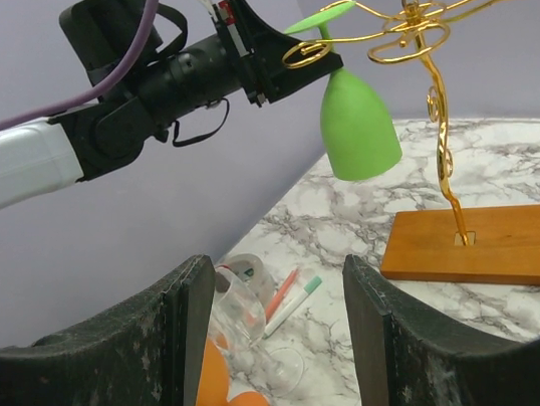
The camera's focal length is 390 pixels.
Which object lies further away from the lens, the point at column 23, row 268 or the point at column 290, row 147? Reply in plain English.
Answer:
Looks like the point at column 290, row 147.
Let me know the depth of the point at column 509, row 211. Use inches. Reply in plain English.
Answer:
Its depth is about 20.1 inches.
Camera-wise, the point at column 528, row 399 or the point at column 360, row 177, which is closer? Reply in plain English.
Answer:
The point at column 528, row 399, it seems.
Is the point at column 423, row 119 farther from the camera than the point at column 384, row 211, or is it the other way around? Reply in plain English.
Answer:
That would be the point at column 423, row 119.
